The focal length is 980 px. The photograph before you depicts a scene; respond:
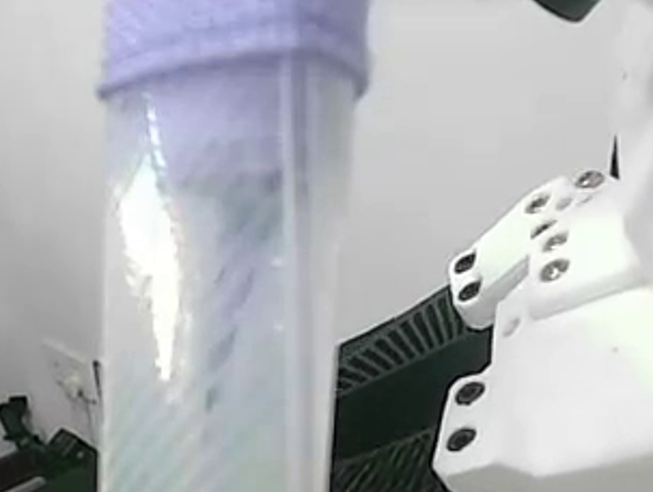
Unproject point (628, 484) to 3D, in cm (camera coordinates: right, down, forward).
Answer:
(4.7, 3.8, 15.7)

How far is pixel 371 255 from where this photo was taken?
1149mm

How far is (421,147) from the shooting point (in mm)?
1030

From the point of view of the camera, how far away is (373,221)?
3.689ft

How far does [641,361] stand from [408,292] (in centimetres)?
96.2

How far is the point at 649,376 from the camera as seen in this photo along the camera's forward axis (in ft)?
0.522

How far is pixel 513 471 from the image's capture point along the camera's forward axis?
0.555ft

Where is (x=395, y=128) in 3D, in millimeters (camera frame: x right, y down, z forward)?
(71, -122, 1049)

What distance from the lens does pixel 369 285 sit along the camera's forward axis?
46.10 inches

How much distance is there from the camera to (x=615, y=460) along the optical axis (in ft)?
0.511

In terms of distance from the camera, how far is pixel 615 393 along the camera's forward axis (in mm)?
162

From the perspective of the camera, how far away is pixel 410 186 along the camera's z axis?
1.062m

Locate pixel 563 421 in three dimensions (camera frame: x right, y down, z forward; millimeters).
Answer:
(39, 29, 166)
